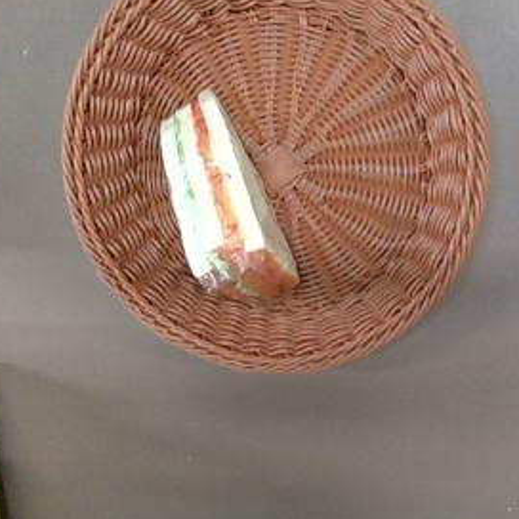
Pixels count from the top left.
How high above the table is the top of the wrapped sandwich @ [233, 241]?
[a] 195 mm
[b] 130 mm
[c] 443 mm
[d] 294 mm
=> b
